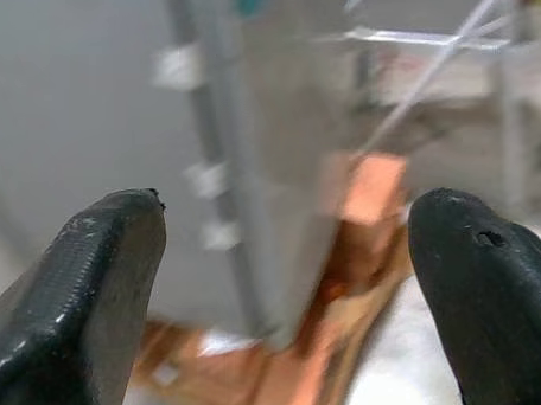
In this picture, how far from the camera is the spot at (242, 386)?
76.7 centimetres

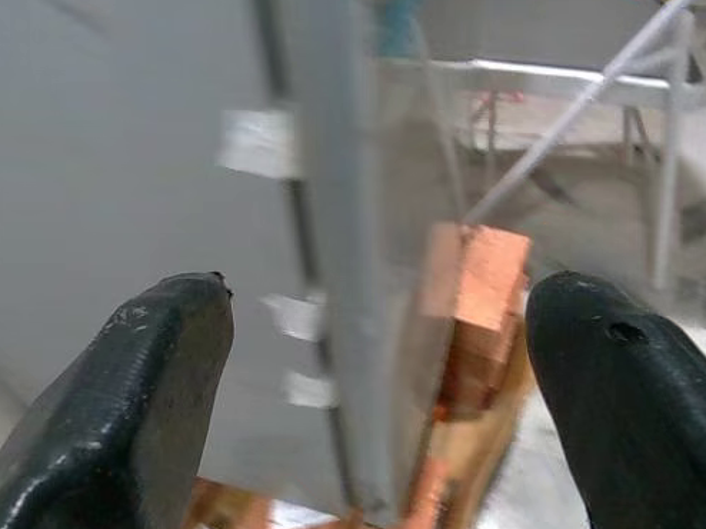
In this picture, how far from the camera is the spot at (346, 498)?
56.7 centimetres

